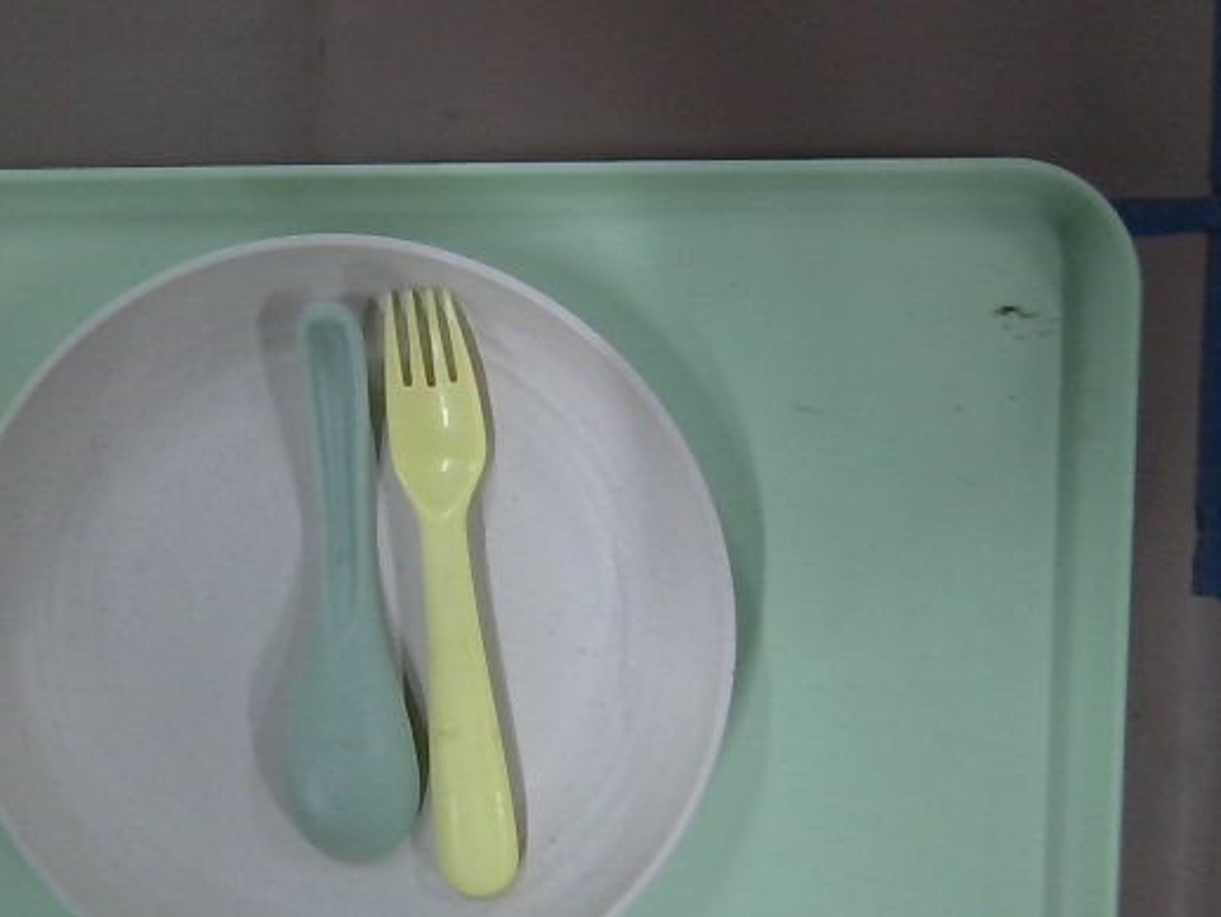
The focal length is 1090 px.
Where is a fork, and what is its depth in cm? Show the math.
Position in the image: (437, 425)
Edge pixels: (423, 291), (483, 894)
Apparent span = sqrt((483 - 423)^2 + (894 - 291)^2) = 606 px
Physical span: about 16.0 cm
Depth = focal length * physical span / apparent span = 1090 * 16.0 / 606 = 28.8 cm
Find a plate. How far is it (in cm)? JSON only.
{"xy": [128, 576], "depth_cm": 29.3}
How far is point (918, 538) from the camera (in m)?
0.295
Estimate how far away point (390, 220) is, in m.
0.287
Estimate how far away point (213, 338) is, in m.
0.282
